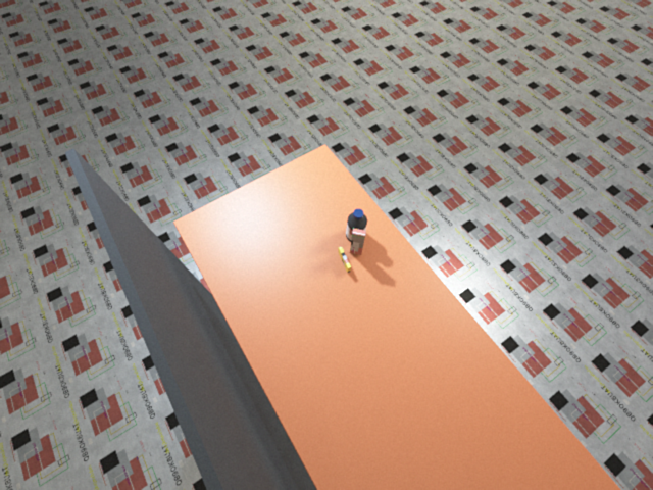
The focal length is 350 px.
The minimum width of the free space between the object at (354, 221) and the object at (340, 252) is 4.5 cm.
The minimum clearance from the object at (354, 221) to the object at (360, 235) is 2.0 cm.
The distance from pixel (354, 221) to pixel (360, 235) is 5.9 cm.
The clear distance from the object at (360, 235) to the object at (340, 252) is 2.3 cm.
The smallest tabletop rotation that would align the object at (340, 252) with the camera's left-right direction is 69°.
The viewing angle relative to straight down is 26°.
